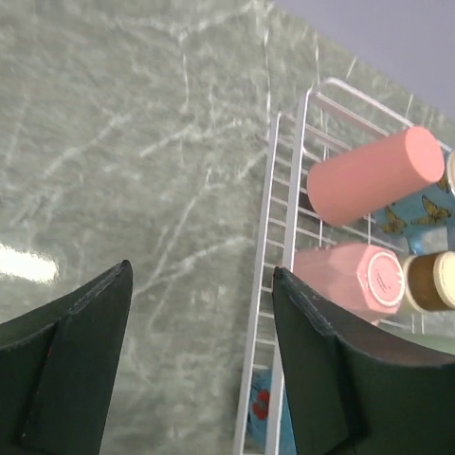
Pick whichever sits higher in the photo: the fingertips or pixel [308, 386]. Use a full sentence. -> The fingertips are higher in the photo.
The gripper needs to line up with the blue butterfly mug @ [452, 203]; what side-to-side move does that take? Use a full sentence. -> The left/right gap between the gripper fingers and the blue butterfly mug @ [452, 203] measures 26.9 cm to the right.
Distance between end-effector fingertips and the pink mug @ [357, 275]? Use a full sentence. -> The distance from the fingertips to the pink mug @ [357, 275] is 20.5 cm.
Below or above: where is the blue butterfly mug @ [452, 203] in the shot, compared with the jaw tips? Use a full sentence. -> The blue butterfly mug @ [452, 203] appears above the jaw tips in the shot.
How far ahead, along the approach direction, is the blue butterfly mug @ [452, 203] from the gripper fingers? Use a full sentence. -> Measured along the approach axis, the fingertips are short of the blue butterfly mug @ [452, 203] by 20.9 cm.
